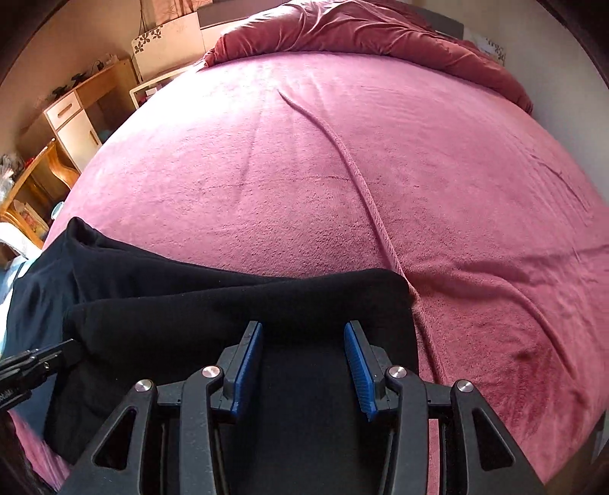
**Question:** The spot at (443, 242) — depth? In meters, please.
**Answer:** Looks like 0.158 m.

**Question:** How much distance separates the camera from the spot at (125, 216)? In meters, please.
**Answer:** 0.195 m, roughly.

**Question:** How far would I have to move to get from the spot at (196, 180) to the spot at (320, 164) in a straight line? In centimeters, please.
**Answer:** They're about 12.2 cm apart.

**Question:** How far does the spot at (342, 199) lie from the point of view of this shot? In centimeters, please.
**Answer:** That's 17.9 cm.

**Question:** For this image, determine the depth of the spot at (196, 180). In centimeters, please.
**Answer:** Looks like 20.6 cm.

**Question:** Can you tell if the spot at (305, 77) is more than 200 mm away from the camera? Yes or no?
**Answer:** Yes.

